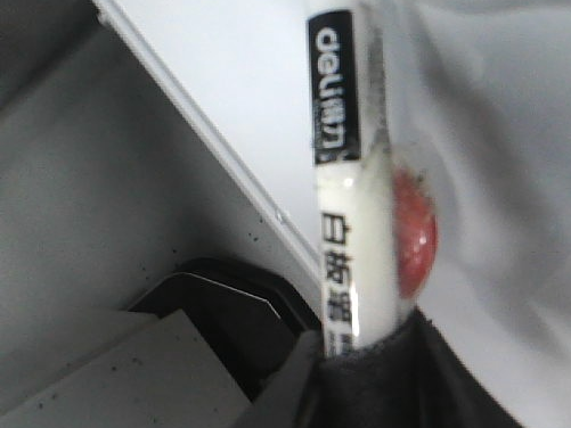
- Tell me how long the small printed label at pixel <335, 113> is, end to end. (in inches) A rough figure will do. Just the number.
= 1
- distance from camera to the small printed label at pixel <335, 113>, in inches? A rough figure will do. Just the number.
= 4
